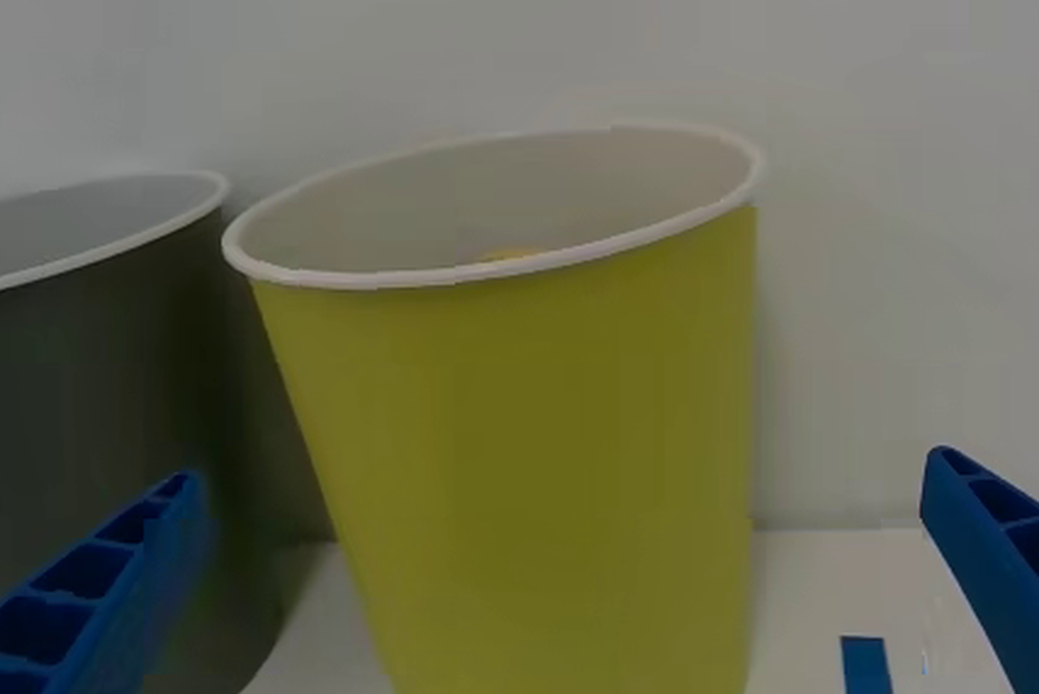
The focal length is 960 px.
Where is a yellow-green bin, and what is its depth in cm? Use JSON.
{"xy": [529, 432], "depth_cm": 30.0}
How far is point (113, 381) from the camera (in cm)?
37.3
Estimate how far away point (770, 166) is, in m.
0.459
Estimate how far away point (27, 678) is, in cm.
9.8
